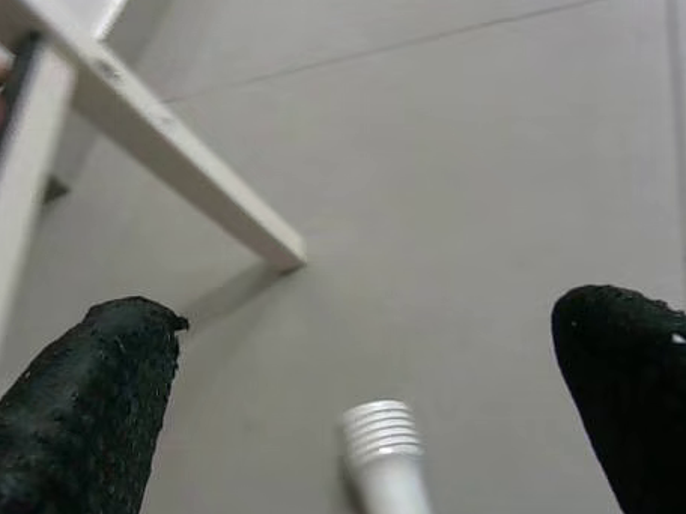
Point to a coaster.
Coaster not found

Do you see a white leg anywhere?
Yes

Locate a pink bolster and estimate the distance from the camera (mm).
Pink bolster not visible

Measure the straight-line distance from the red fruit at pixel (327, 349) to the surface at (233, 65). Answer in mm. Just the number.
Red fruit not visible

